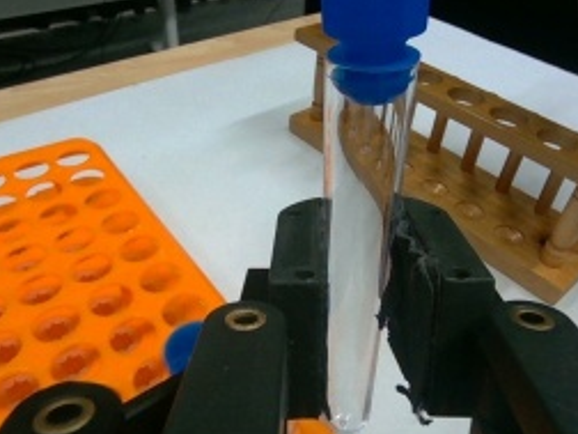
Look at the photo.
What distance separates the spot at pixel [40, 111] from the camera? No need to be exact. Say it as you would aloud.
Forty-six centimetres
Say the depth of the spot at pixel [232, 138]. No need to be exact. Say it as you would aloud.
Forty centimetres
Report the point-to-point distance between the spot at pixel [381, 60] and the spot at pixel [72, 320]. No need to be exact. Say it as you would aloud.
Eighteen centimetres
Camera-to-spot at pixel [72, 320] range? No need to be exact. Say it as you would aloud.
Twenty-one centimetres
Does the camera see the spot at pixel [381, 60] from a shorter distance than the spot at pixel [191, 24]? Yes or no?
Yes
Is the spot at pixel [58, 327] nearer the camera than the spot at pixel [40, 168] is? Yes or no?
Yes
